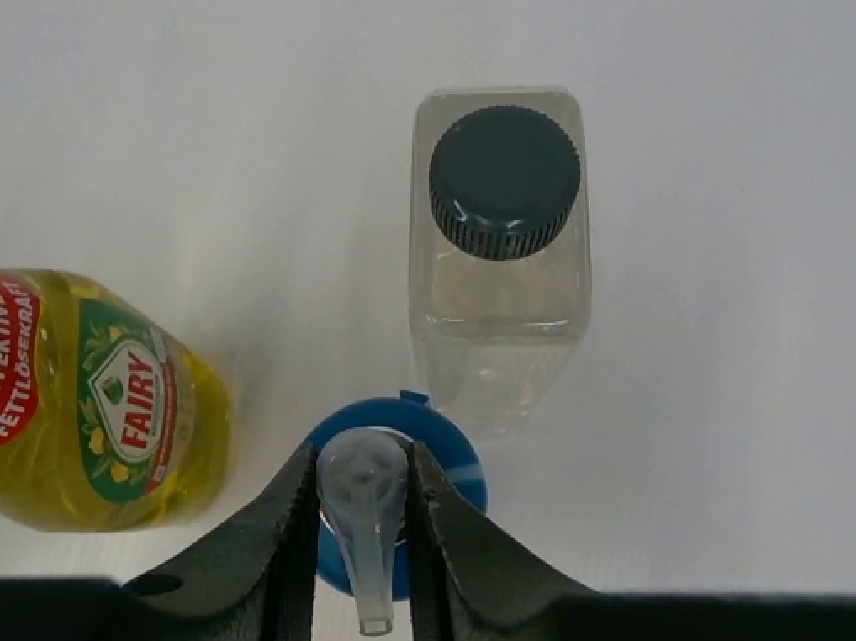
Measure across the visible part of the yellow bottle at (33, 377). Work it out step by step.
Actual span ≈ 8.1 cm
Endpoints: (23, 522), (41, 270)
Span in the image = √((41 − 23)² + (522 − 270)²) = 253 px
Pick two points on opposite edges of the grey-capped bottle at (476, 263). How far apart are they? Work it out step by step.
Actual span ≈ 4.5 cm
Endpoints: (409, 263), (589, 263)
Span in the image = 589 − 409 = 180 px
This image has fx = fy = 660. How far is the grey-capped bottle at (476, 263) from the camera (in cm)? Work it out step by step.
Distance from the camera = focal length × actual span ÷ span in the image = 660 × 4.5 ÷ 180 = 16.5 cm
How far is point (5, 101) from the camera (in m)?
0.39
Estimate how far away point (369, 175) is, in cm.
35.6
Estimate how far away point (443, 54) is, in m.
0.37
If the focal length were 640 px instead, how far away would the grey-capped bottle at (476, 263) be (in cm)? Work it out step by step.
Distance from the camera = focal length × actual span ÷ span in the image = 640 × 4.5 ÷ 180 = 16.0 cm
